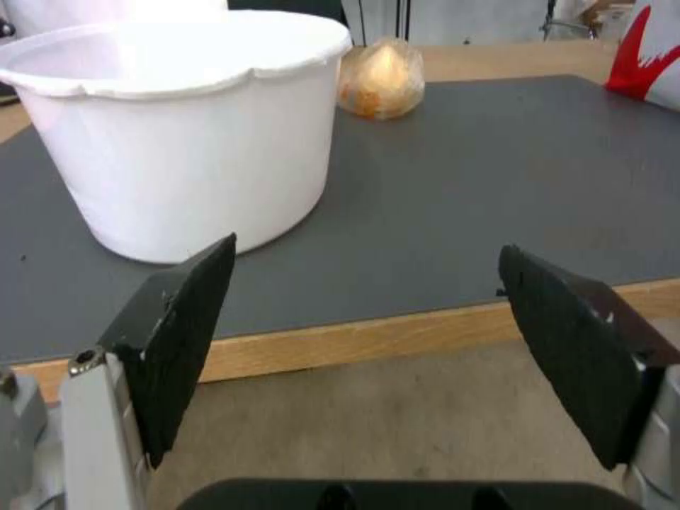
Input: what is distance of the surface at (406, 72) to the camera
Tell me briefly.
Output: In this image, the depth of the surface at (406, 72) is roughly 398 millimeters.
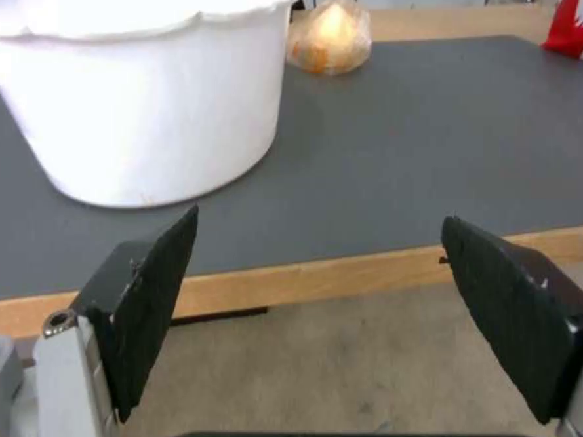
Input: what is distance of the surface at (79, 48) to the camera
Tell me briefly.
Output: In this image, the depth of the surface at (79, 48) is roughly 155 millimeters.
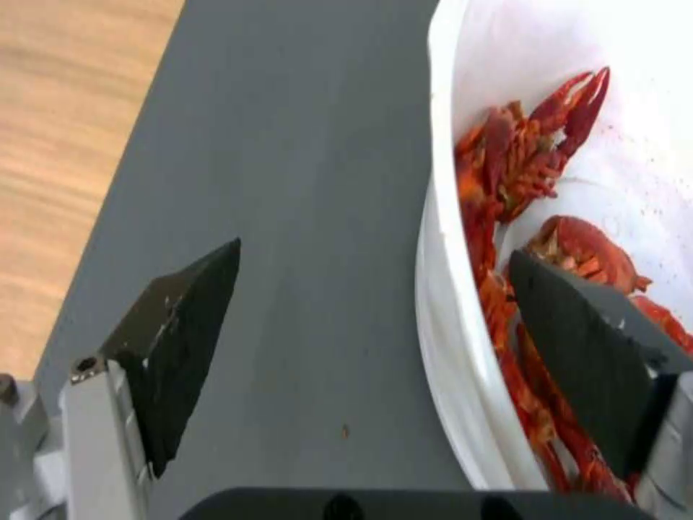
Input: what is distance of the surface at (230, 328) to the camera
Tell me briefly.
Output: In this image, the depth of the surface at (230, 328) is roughly 168 millimeters.
